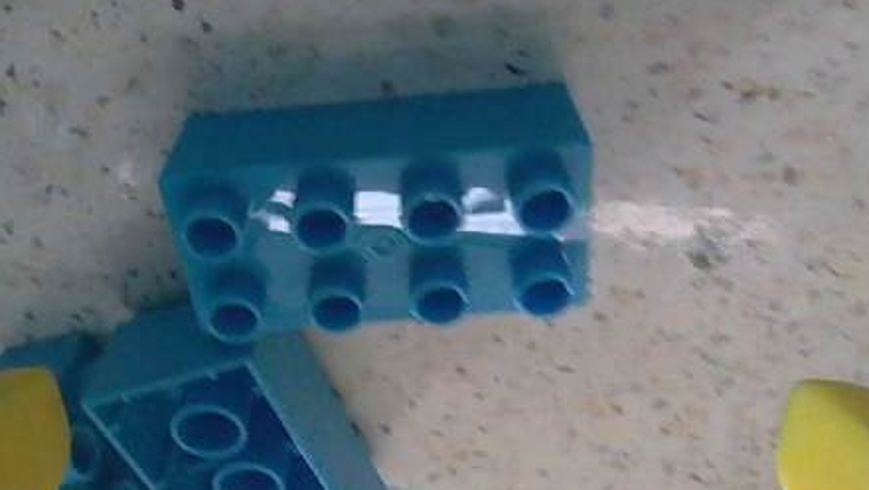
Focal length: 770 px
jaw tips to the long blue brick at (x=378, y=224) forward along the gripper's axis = 29 millimetres
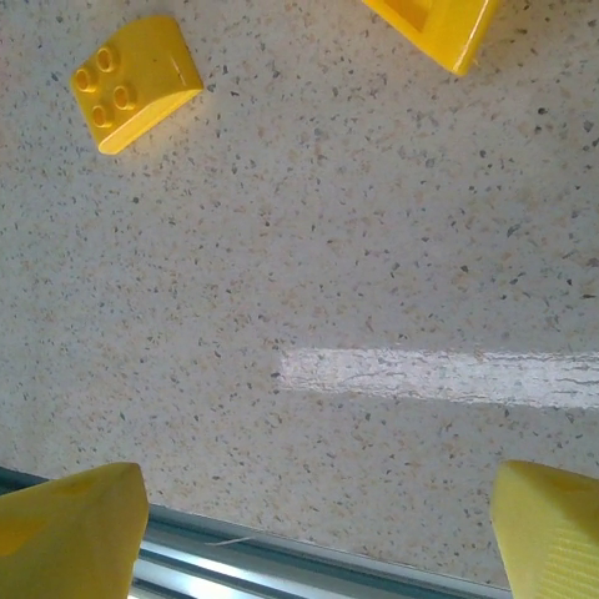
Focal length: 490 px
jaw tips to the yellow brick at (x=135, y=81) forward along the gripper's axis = 148 millimetres
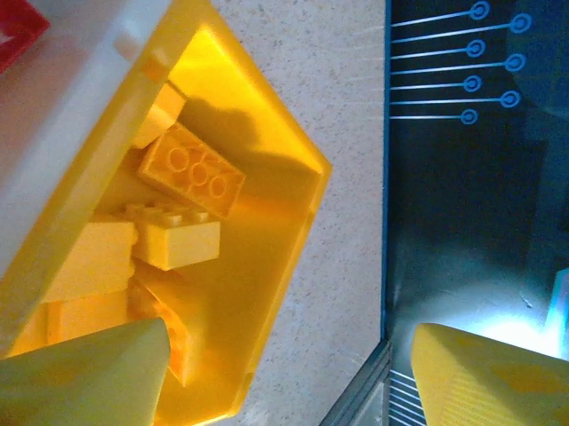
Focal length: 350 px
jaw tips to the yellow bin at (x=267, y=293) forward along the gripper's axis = 73 millimetres
